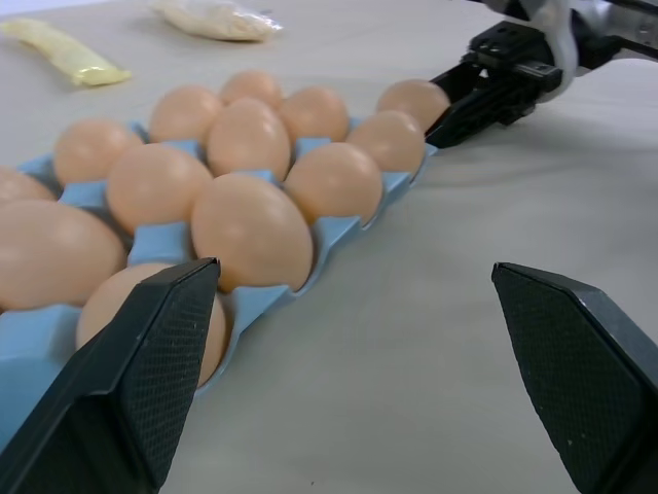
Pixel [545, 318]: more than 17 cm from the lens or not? No
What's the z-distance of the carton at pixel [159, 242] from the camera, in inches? 5.5
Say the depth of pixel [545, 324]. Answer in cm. 8.0
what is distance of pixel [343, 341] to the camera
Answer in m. 0.158
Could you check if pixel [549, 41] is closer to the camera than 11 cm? No
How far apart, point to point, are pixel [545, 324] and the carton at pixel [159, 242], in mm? 119
